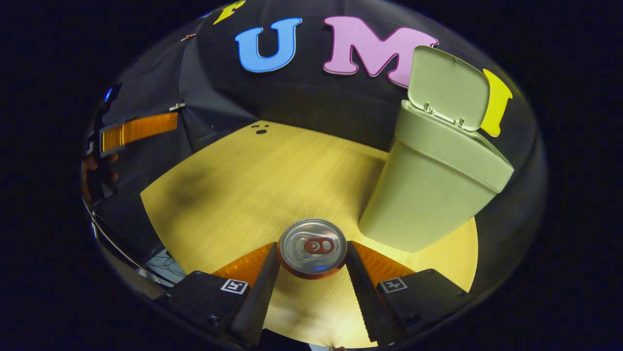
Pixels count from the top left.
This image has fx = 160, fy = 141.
> Which is nearer in depth, the pop can at (312,247) or the bin at (428,190)?
The pop can sits closer.
> Of the two, the spot at (300,107) and the spot at (331,241), which is closest to the camera?
That would be the spot at (331,241).
> The spot at (190,131) nearer to the lens than the spot at (228,167)?
No.
